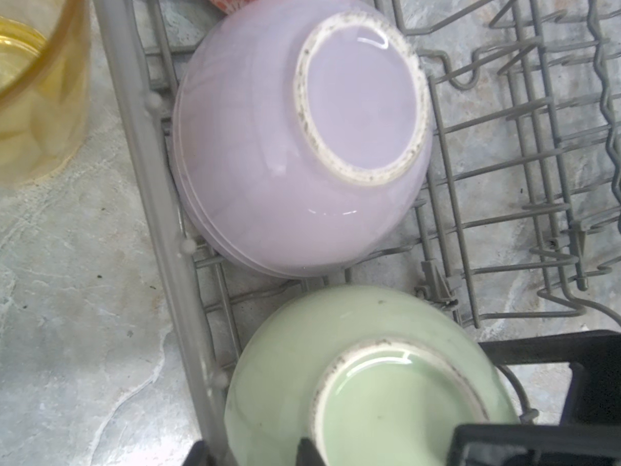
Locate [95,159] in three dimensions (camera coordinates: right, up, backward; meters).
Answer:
(-0.097, 0.031, -0.144)

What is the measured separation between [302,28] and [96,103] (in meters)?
0.098

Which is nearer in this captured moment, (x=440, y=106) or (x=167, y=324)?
(x=167, y=324)

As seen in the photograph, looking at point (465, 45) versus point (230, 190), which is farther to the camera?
point (465, 45)

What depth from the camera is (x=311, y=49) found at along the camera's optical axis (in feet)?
0.365

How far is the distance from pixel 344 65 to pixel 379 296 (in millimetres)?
72

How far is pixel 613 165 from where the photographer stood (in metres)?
0.325

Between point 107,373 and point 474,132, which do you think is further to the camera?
point 474,132

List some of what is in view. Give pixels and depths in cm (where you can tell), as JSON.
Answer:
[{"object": "lilac bowl", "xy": [250, 158], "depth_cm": 11.4}, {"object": "green bowl", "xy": [282, 365]}, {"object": "amber tumbler", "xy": [26, 121], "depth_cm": 7.5}, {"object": "dish rack", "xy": [150, 158]}]

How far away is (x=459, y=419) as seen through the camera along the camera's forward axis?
0.367 feet

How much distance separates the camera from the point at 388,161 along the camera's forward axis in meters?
0.122

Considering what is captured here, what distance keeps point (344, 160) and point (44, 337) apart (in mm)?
139

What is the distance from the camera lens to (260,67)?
112 mm

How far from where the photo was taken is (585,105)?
312 millimetres

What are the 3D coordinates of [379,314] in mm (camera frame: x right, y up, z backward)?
(22, -25, -117)

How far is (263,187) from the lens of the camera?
116 mm

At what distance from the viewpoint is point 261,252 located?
131mm

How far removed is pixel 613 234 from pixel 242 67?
336mm
